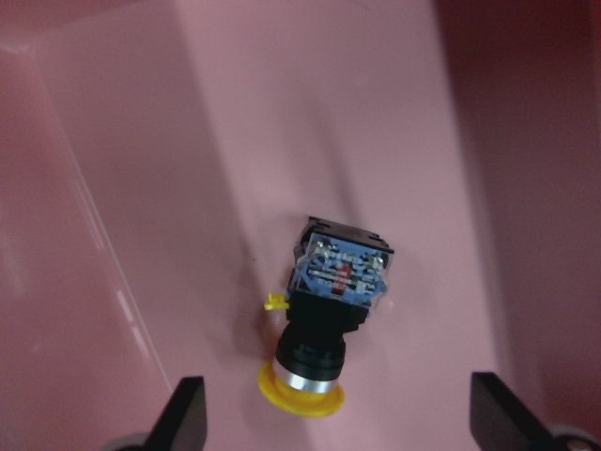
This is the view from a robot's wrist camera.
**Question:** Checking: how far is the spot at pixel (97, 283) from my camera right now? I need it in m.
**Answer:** Around 0.18 m.

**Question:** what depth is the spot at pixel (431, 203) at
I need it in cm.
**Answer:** 19 cm, roughly.

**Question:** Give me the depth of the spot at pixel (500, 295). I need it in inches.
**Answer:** The spot at pixel (500, 295) sits about 8 in away.

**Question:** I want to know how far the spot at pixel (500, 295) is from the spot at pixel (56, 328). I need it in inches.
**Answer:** Around 7 in.

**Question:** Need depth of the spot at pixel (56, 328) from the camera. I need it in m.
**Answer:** The camera is 0.15 m from the spot at pixel (56, 328).

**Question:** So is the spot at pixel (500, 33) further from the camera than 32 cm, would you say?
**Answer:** no

